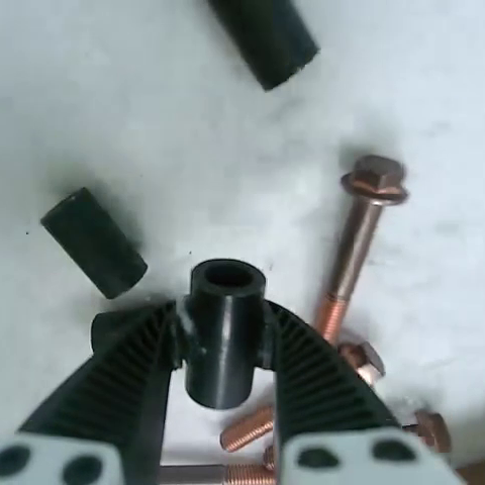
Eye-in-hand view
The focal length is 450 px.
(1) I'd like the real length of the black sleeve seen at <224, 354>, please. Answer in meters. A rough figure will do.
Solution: Estimated 0.04m.
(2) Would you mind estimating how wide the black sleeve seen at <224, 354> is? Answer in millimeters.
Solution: Somewhere near 22mm.
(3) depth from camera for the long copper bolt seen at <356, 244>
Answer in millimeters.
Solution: Depth: 146mm.
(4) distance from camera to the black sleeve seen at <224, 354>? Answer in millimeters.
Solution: About 119mm from the camera.
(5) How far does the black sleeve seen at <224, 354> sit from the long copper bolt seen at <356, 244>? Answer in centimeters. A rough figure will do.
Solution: My estimate is 6cm.
